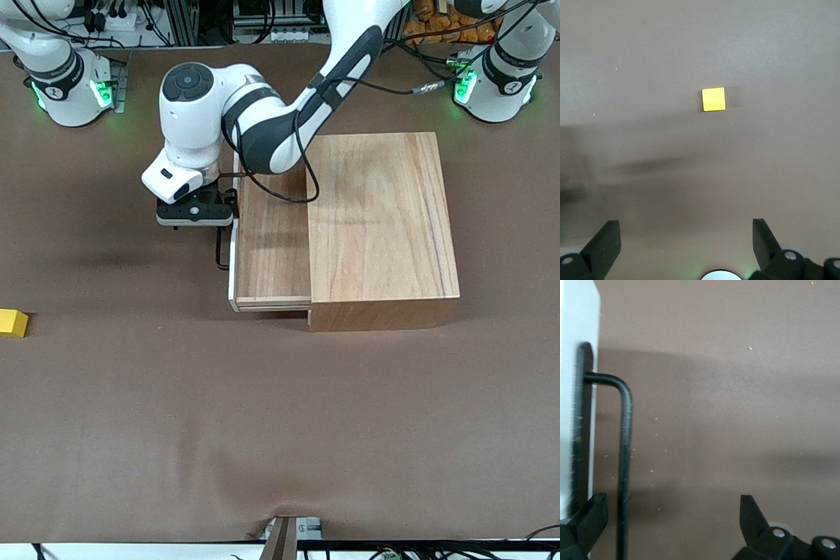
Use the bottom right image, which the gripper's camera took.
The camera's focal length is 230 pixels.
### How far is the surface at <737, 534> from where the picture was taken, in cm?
Around 32.4 centimeters.

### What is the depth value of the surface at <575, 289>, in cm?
Depth: 13.3 centimeters.

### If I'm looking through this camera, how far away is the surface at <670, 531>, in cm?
30.9 centimeters.

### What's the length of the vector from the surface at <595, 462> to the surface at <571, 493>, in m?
About 0.180 meters apart.

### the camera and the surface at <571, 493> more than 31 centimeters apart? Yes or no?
No.

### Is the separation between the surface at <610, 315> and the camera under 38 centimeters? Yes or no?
Yes.

